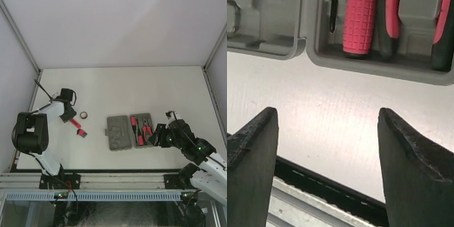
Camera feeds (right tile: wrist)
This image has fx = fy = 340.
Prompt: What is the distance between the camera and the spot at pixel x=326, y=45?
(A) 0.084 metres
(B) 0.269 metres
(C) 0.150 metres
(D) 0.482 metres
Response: B

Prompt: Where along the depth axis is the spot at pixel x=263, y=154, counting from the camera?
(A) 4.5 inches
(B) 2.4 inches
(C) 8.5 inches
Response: A

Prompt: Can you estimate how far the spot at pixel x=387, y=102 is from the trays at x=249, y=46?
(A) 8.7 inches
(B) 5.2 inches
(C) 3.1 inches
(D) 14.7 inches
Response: B

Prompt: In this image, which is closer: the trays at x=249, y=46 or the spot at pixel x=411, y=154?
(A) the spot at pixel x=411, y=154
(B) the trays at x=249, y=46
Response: A

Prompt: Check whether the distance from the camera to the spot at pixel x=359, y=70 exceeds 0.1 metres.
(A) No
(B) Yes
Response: B

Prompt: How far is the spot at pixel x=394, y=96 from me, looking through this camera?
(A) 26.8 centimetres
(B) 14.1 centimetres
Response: A

